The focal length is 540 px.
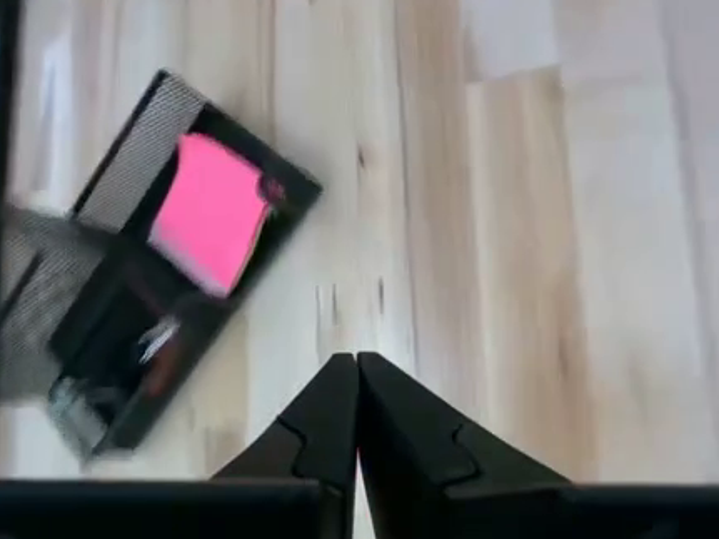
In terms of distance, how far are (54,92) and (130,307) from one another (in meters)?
0.212

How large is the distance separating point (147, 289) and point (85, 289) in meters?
0.035

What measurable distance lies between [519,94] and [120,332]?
25.8 cm

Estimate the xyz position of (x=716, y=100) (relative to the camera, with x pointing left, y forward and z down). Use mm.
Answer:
(-153, 248, -72)

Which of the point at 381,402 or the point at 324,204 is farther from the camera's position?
the point at 324,204

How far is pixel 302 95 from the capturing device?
1.058 ft

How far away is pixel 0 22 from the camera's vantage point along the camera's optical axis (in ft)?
1.397

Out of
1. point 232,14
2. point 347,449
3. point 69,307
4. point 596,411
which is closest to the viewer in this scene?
point 347,449

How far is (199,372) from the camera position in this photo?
0.317 metres

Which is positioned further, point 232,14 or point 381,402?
point 232,14

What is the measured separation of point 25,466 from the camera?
35.5 cm

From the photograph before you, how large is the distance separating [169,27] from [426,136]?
210 mm

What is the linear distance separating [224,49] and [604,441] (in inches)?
12.27

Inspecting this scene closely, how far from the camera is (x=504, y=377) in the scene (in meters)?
0.258

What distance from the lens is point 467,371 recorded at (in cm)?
26.4

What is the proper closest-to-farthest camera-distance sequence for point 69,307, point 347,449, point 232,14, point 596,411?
point 347,449, point 596,411, point 69,307, point 232,14

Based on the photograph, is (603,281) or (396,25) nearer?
(603,281)

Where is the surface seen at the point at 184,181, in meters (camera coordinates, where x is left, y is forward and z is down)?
(0.108, 0.326, -0.055)

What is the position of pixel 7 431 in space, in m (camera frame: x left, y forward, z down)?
(0.257, 0.366, 0.118)

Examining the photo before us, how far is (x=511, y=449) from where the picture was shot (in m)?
0.068

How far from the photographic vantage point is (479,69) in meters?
0.287

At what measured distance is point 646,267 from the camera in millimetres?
246

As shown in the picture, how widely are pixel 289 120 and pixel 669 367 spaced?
232 mm
